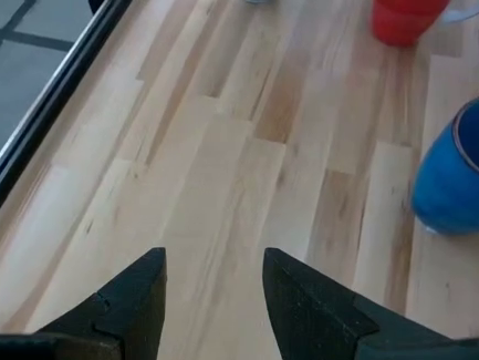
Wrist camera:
I'd like to know the vertical offset, gripper frame, from my fingers' line to the red mug at x=389, y=28. No need to be exact. Answer: Up 10 cm
How far apart are the jaw tips and the blue mug at x=476, y=187? No need to be exact. Answer: 24 cm
How far must you still advance to be level with the red mug at x=389, y=28? No need to be exact. Answer: 36 cm
